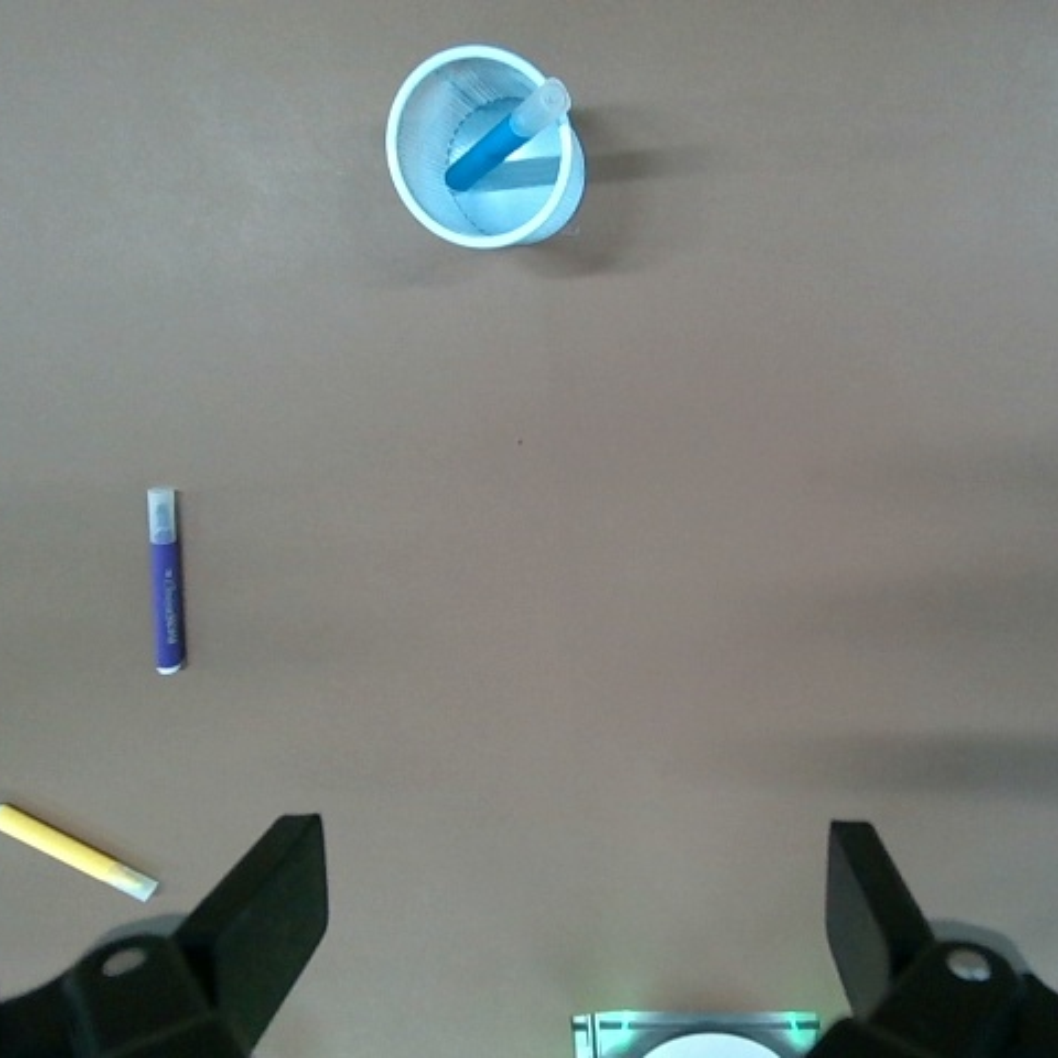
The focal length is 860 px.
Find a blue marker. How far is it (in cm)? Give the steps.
Pixel: (164, 545)
Edge pixels: (160, 487), (172, 672)
Span in the image = √((172 - 160)² + (672 - 487)²) = 185 px
Actual span ≈ 13.1 cm
Distance from the camera = focal length × actual span / span in the image = 860 × 13.1 / 185 = 60.9 cm
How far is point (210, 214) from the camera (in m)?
0.511
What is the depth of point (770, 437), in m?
0.535
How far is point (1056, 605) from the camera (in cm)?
55.8
